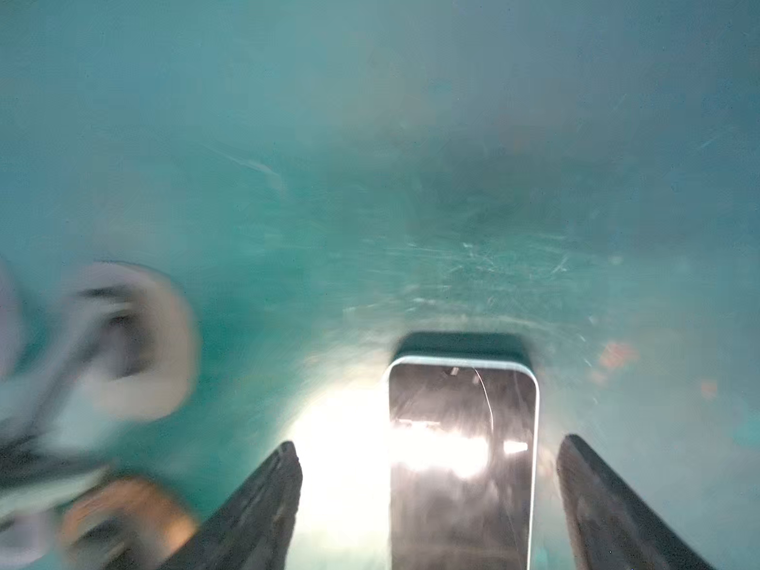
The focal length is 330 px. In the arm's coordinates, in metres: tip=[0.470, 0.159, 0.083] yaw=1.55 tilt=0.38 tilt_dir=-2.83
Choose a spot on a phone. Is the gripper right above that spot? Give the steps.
Phone: pixel (461, 457)
Where the gripper would land: (436, 369)
Error right in the picture ≈ 0.013 m
Error up in the picture ≈ -0.041 m
Picture right, in the arm's axes = (cos(yaw), sin(yaw)) = (cos(1.55), sin(1.55)) = (0.021, 1.000)
Picture up, in the arm's axes = (-sin(yaw), cos(yaw)) = (-1.000, 0.021)
Move = error right × picture right + error up × picture up = 0.013 × (0.021, 1.000) + (-0.041) × (-1.000, 0.021) = (0.041, 0.012) m
Goal = tip + move = (0.470, 0.159) + (0.041, 0.012) = (0.511, 0.171) m
Distance to move = √(0.041² + 0.012²) = 0.043 m
Lined up (within 0.02 m)? 0.043 ≥ 0.02, so no
